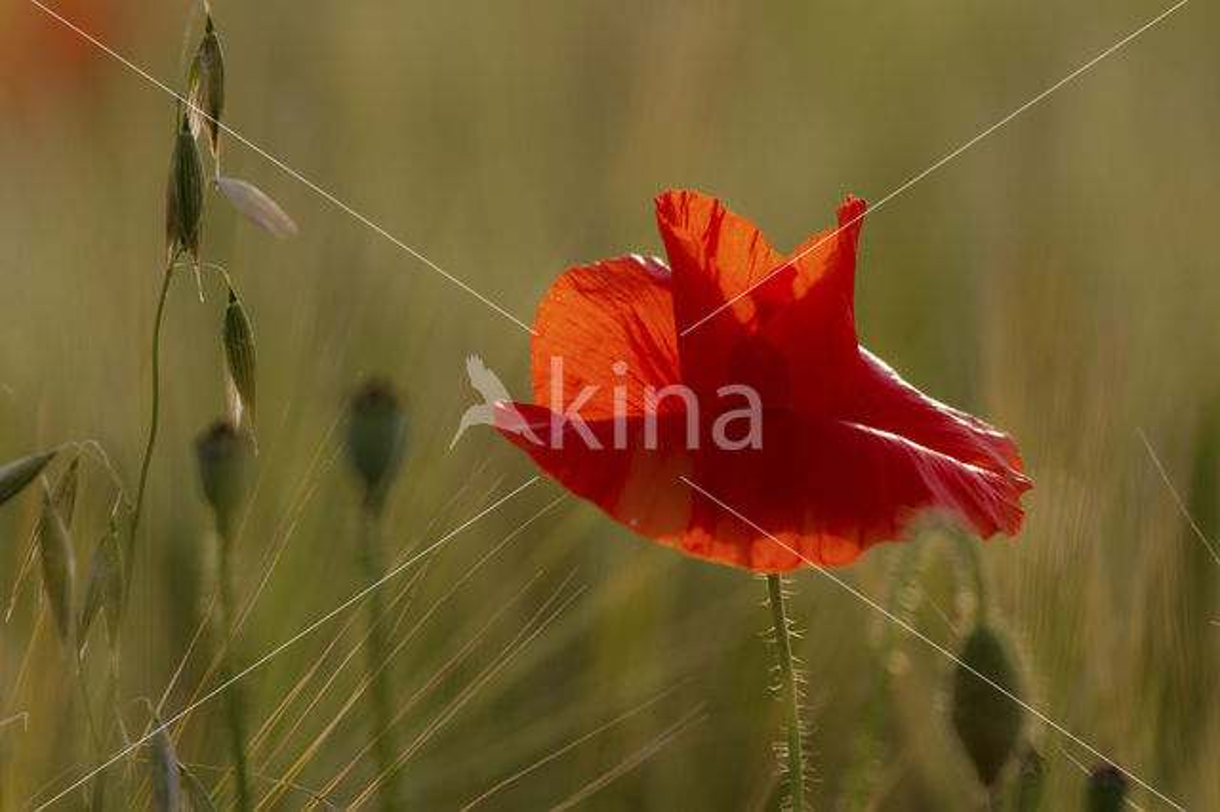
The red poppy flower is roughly 67 millimeters across.
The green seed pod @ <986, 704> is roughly 9 millimeters across.
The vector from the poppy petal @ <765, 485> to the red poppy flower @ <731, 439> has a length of 10 millimeters.
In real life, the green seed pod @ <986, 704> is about 21 millimeters long.
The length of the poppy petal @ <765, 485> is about 64 millimeters.
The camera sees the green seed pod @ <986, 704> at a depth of 283 millimeters.
